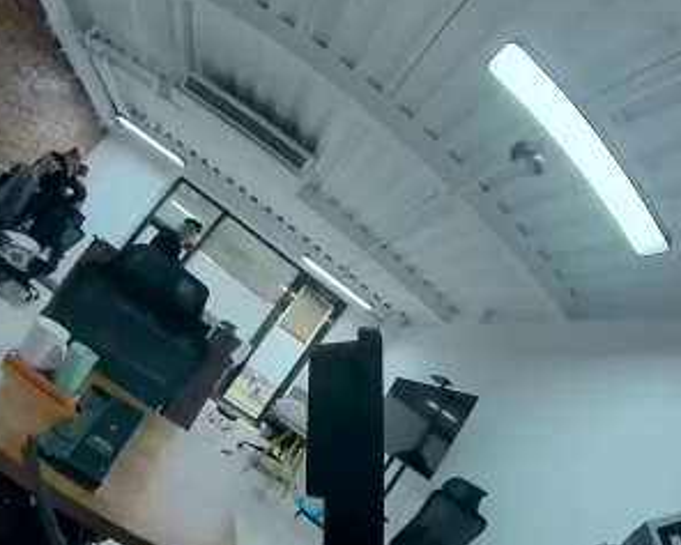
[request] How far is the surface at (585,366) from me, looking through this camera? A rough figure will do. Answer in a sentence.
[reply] The surface at (585,366) sits about 206 cm away.
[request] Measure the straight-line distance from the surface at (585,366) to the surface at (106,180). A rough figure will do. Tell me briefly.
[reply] Straight line: 573 cm.
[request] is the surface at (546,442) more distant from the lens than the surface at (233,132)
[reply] No.
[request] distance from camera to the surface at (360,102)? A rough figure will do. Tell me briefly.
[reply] Around 214 cm.
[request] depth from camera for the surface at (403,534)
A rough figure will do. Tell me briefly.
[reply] Looks like 172 cm.
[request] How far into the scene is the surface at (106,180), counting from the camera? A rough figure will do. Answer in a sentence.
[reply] Its depth is about 435 cm.
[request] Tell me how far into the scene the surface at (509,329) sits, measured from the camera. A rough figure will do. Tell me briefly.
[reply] Depth: 296 cm.
